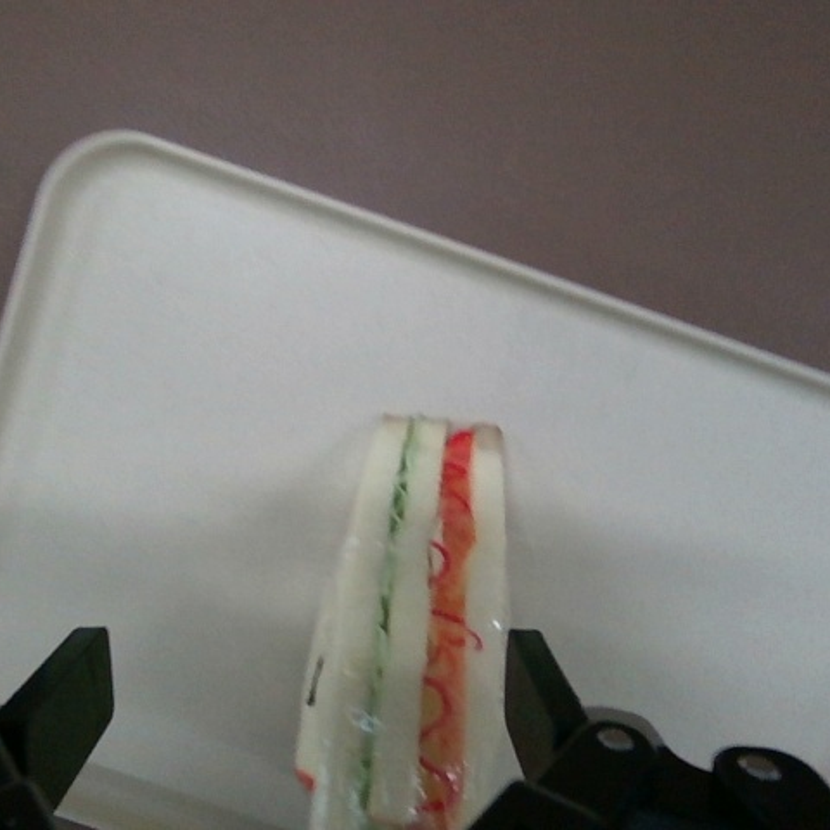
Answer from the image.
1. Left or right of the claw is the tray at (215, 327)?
Left
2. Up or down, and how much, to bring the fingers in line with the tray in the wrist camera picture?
Up by 73 millimeters
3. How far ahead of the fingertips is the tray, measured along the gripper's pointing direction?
111 millimeters
